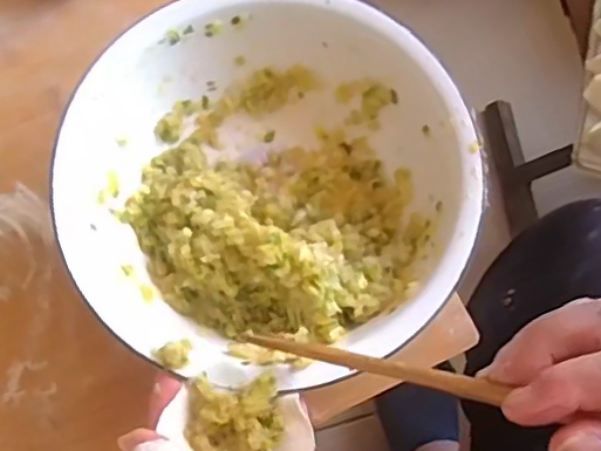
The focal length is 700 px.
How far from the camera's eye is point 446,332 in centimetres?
42.2

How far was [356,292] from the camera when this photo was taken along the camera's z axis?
374mm

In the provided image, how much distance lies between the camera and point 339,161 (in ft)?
1.44

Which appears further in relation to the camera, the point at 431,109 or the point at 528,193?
the point at 528,193

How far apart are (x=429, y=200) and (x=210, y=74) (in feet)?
0.51

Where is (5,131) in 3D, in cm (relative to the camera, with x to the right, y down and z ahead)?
(-19.0, -6.0, 44.3)

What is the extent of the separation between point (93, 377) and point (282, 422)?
13.2 centimetres

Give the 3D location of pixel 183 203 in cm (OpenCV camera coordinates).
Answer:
(-6.7, -1.3, 39.6)

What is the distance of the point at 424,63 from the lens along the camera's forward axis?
0.40m

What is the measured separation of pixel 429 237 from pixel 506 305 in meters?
0.16

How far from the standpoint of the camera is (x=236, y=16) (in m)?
0.41

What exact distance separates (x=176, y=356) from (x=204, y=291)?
0.06 meters

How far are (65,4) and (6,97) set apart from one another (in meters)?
0.07

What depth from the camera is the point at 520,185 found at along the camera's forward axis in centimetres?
96.5

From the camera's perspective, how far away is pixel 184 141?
0.44 m

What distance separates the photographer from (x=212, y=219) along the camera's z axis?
387 millimetres

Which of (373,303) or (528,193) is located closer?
(373,303)

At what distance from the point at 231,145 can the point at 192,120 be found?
29 mm

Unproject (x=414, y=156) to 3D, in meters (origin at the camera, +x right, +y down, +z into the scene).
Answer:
(0.066, -0.041, 0.415)

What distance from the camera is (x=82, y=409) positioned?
400 mm
